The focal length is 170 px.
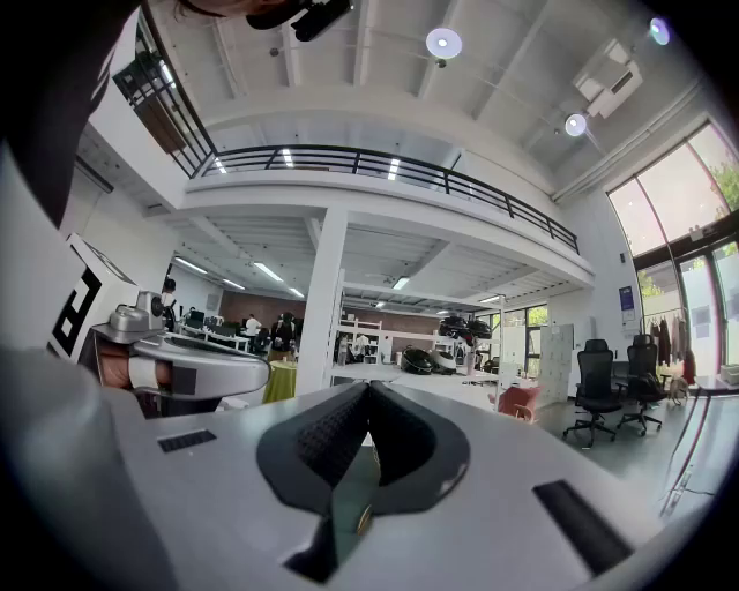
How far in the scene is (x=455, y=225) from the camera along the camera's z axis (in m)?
1.955

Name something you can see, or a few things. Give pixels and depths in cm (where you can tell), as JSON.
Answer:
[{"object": "white column", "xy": [322, 299], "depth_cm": 158.1}, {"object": "railed mezzanine", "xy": [382, 163]}]

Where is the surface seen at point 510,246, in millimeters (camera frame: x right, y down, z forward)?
(2016, -710, 2065)

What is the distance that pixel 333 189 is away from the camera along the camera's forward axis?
1.809 m

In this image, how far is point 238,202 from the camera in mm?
1647

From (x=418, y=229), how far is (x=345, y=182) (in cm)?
100.9

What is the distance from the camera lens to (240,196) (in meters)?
1.662

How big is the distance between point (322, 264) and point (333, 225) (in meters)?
0.449

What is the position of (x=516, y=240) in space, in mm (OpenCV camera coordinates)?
(2197, -829, 2111)

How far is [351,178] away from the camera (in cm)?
178.0

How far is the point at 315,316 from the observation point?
1.544 metres

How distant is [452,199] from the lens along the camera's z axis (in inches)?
75.88

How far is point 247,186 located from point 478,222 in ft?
9.910

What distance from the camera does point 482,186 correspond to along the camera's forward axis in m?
2.482

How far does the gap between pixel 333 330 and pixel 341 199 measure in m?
1.429
